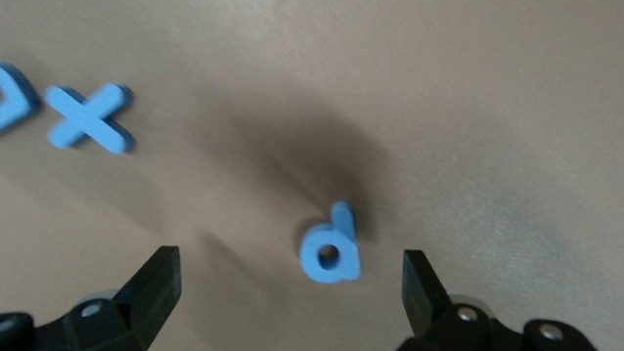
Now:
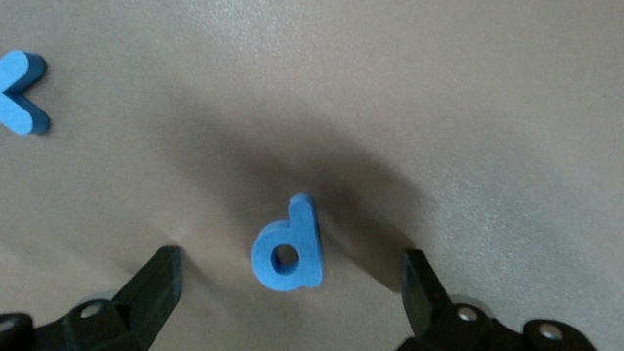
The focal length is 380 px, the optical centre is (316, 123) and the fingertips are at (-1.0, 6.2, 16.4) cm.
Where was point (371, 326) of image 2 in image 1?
[397, 314]
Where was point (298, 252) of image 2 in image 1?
[339, 250]
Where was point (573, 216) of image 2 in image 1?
[572, 222]
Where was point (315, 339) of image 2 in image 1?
[351, 324]
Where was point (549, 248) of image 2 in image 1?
[551, 250]
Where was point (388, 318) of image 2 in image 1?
[402, 311]
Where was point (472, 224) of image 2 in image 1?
[486, 228]
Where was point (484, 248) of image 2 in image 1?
[496, 249]
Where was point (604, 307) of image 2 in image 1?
[599, 300]
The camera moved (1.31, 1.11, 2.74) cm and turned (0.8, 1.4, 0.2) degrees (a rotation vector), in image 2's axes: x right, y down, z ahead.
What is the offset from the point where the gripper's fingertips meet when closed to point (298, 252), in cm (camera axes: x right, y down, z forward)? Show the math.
Match in image 1: (339, 250)
Lens distortion: small
Corrected for the turn = (339, 250) rotated by (-0.8, -1.4, -0.2) degrees = (330, 256)
Shift in x = 330 - 298 = 32 px
Pixels from centre = 330 - 316 = 14 px
Depth = (focal length * move right - pixels from centre * move ahead) / shift = (380 * 1.31 - 14 * 2.74) / 32 = (497.8 - 38.36) / 32 = 459.44 / 32 = 14.4 cm
Right of the camera = (x - centre x) * depth / focal length = (298 - 316) * 14.4 / 380 = -0.7 cm
Down from the camera = (y - centre y) * depth / focal length = (252 - 123) * 14.4 / 380 = 4.9 cm
Offset = (right, down, depth) - fingertips = (-0.7, 4.9, 14.4) - (-1.0, 6.2, 16.4) = (0.3, -1.3, -2.0) cm
Is that point where the fingertips would close? maybe
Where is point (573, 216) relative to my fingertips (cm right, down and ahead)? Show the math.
Match in image 1: (572, 222)
Lens distortion: small, but the parallax is too slight for a reliable depth
Depth ≈ 14.7 cm
Right of the camera ≈ 10.1 cm
Down from the camera ≈ 3.6 cm
Offset = (right, down, depth) - fingertips = (10.1, 3.6, 14.7) - (-1.0, 6.2, 16.4) = (11.1, -2.6, -1.7) cm
Is that point where the fingertips would close? no
